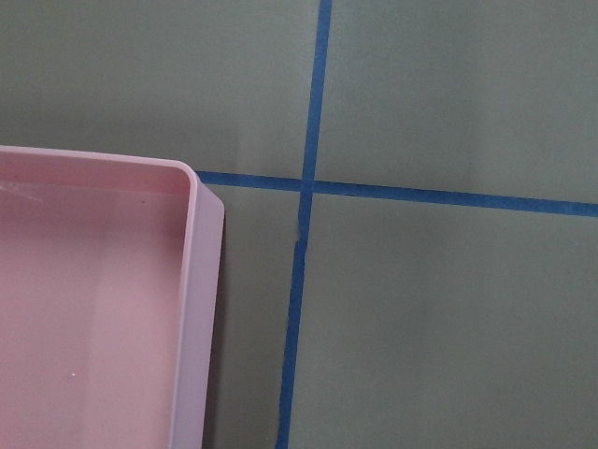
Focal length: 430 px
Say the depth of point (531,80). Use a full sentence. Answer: The range from the camera to point (531,80) is 0.346 m.
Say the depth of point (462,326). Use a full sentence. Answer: The range from the camera to point (462,326) is 0.340 m.
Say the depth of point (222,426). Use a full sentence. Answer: The range from the camera to point (222,426) is 0.348 m.
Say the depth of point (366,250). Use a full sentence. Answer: The range from the camera to point (366,250) is 0.348 m.
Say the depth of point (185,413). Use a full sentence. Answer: The range from the camera to point (185,413) is 0.278 m.
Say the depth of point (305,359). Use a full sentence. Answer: The range from the camera to point (305,359) is 0.346 m.
